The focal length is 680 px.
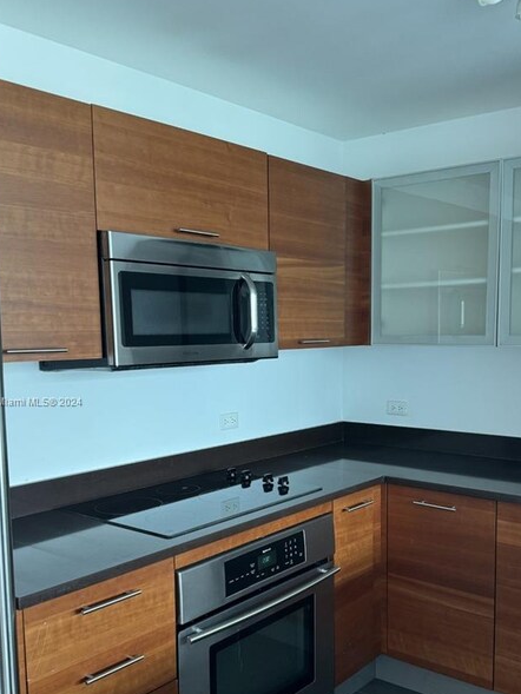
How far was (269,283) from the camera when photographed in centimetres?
255

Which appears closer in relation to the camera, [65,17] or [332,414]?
[65,17]

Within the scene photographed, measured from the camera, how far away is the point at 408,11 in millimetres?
2018

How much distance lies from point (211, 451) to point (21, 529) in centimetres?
91

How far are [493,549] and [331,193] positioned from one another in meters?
1.58

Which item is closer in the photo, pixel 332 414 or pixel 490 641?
pixel 490 641

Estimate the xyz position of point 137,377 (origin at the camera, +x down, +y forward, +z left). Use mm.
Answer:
(116, 2552, 451)

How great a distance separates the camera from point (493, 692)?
2.44 metres

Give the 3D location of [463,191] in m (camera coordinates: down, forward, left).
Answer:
(-0.63, 2.78, -0.82)

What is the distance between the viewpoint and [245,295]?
238 centimetres

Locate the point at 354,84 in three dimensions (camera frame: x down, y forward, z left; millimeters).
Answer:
(-982, 2639, -355)

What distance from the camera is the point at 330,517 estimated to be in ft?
7.92

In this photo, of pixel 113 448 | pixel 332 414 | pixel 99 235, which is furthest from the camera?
pixel 332 414

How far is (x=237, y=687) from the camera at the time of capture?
2.08m

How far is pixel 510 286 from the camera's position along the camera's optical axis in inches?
103

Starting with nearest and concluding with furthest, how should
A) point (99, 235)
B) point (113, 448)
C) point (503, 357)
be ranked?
point (99, 235)
point (113, 448)
point (503, 357)

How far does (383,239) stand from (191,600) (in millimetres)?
1840

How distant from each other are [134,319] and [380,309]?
135 cm

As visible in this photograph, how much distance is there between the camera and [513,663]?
234 centimetres

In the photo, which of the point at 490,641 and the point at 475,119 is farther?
the point at 475,119

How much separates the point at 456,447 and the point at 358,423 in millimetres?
559

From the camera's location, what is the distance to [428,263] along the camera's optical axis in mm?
2914

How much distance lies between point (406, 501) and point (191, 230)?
130 cm
